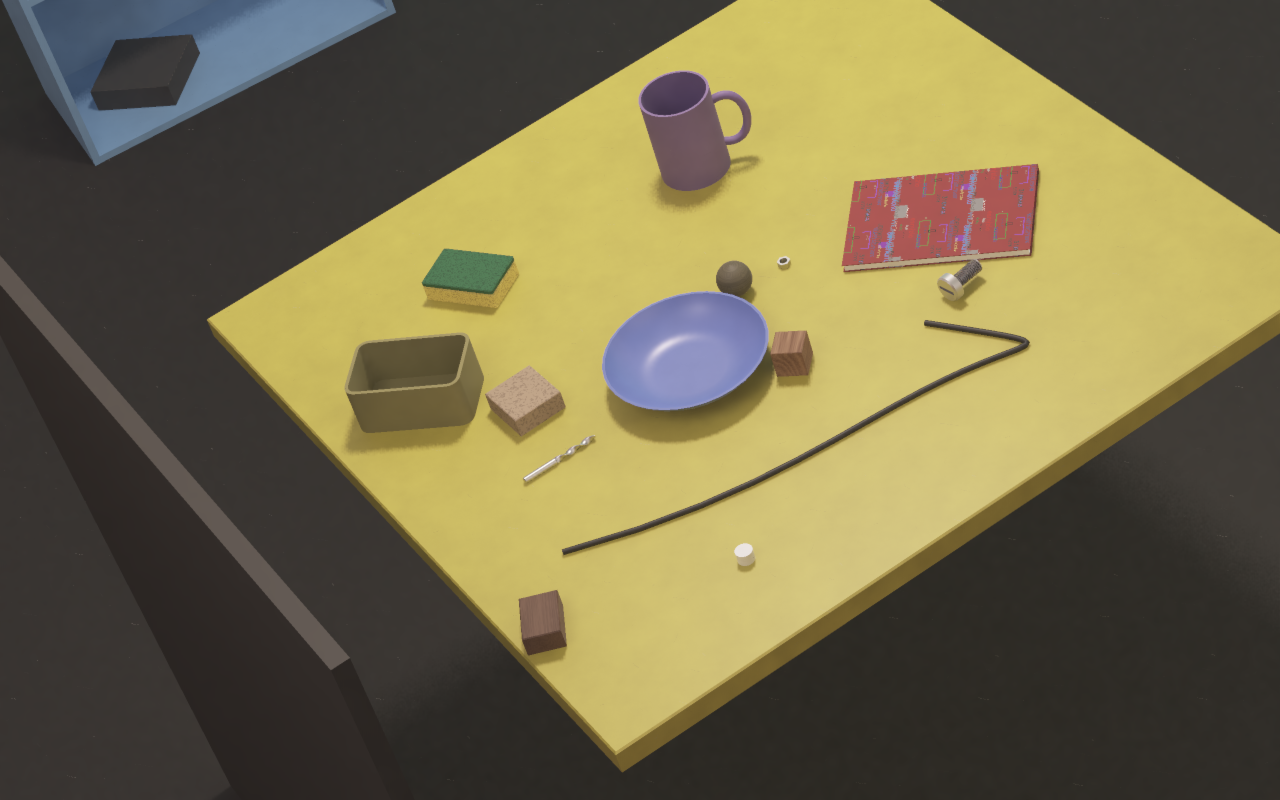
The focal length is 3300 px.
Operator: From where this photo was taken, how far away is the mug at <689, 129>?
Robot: about 3.69 m
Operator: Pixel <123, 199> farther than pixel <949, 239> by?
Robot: about 1.60 m
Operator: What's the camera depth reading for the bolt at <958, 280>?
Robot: about 3.48 m
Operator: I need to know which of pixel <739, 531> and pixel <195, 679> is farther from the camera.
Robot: pixel <195, 679>
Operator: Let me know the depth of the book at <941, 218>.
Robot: about 3.59 m
